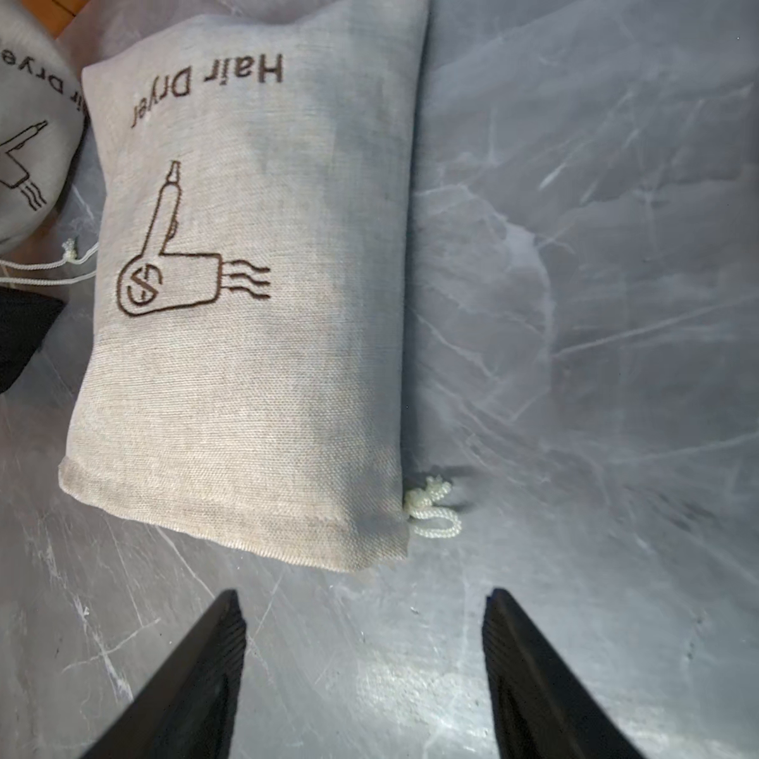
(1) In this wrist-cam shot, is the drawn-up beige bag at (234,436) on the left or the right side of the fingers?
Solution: Pretty sure it's left.
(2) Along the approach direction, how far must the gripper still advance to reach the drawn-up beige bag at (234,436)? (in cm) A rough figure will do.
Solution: I'd say 7 centimetres.
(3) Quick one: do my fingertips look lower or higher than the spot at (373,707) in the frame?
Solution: The fingertips are higher in the frame.
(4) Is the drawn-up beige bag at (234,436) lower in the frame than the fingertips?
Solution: No.
